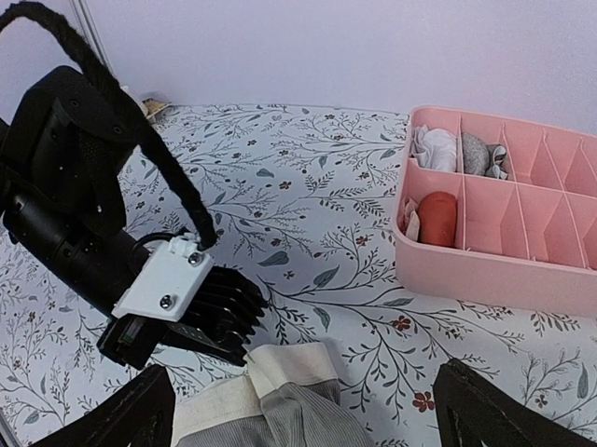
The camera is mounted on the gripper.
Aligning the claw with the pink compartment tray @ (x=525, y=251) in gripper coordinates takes 19 cm to the right and 3 cm down.
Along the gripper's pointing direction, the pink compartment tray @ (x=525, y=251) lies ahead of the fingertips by 13 cm.
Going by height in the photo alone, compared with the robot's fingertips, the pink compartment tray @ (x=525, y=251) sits higher.
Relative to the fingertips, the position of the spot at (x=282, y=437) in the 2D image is lower.
